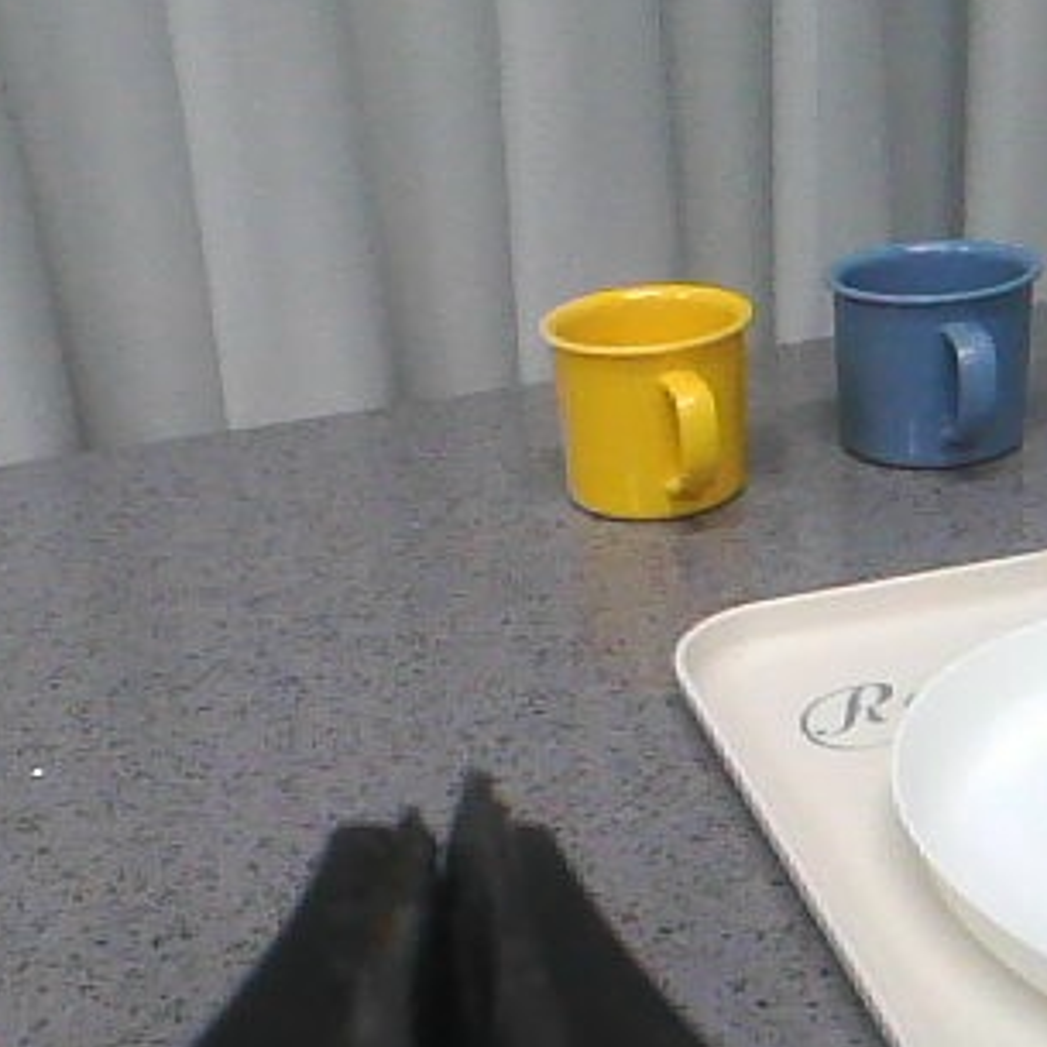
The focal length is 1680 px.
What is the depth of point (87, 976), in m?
0.406
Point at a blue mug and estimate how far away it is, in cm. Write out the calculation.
Pixel: (932, 314)
Endpoints: (835, 353), (1028, 353)
Size in the image = 1028 - 835 = 193 px
True size ~ 6.9 cm
Distance from the camera = focal length * true size / size in the image = 1680 * 6.9 / 193 = 60.1 cm
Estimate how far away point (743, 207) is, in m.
0.784
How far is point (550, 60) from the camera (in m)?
0.728
